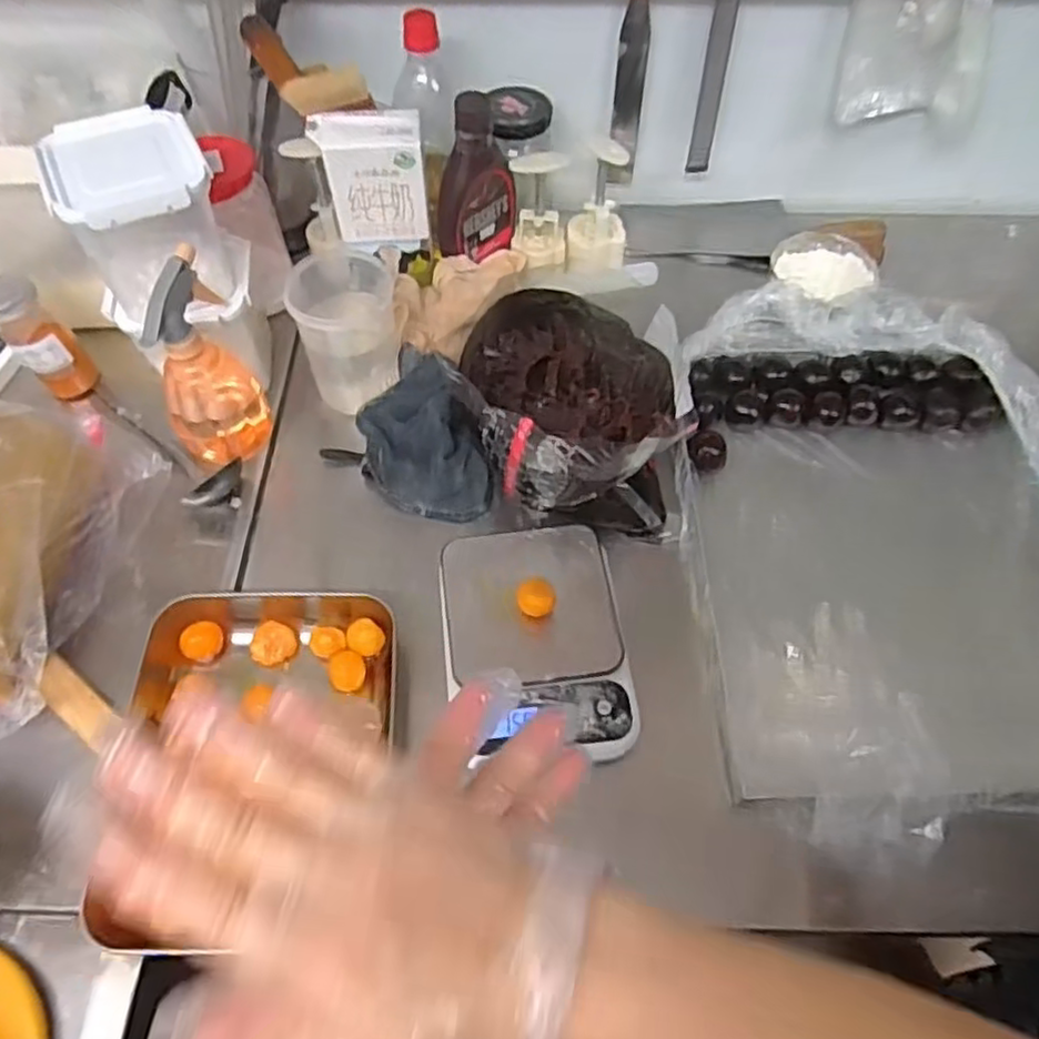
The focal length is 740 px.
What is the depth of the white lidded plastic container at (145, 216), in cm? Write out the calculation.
Endpoints: (132, 108), (225, 307)
Real span ≈ 18.5 cm
Apparent span = sqrt((225 - 132)^2 + (307 - 108)^2) = 220 px
Depth = focal length * real span / apparent span = 740 * 18.5 / 220 = 62.2 cm
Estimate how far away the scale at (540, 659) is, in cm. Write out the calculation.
Endpoints: (589, 528), (591, 761)
Real span ≈ 19.2 cm
Apparent span = sqrt((591 - 589)^2 + (761 - 528)^2) = 233 px
Depth = focal length * real span / apparent span = 740 * 19.2 / 233 = 61.0 cm
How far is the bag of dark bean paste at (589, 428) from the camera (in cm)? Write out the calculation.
Endpoints: (570, 292), (570, 522)
Real span ≈ 21.2 cm
Apparent span = 522 - 292 = 230 px
Depth = focal length * real span / apparent span = 740 * 21.2 / 230 = 68.2 cm
